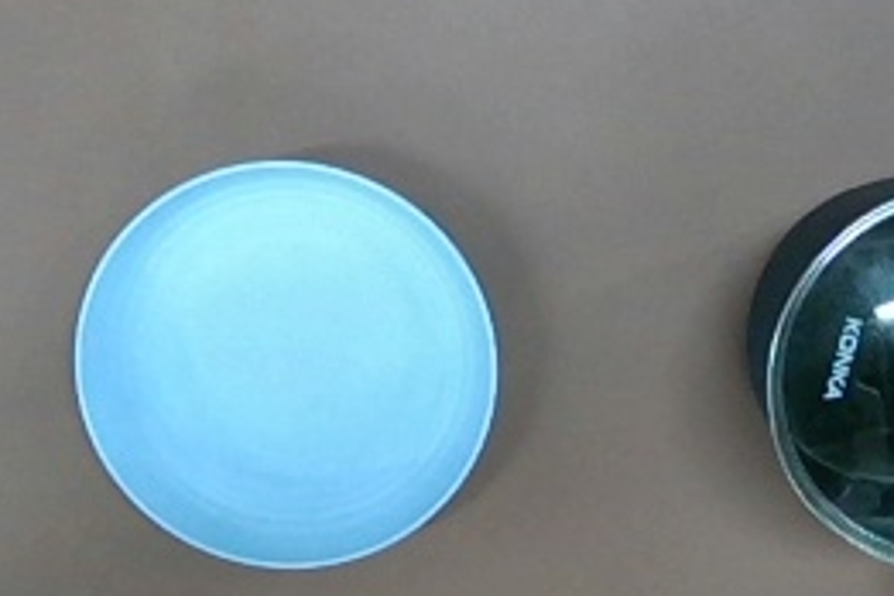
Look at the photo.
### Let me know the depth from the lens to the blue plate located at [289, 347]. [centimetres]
approx. 64.5 cm

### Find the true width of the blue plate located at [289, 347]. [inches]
approx. 7.7 in

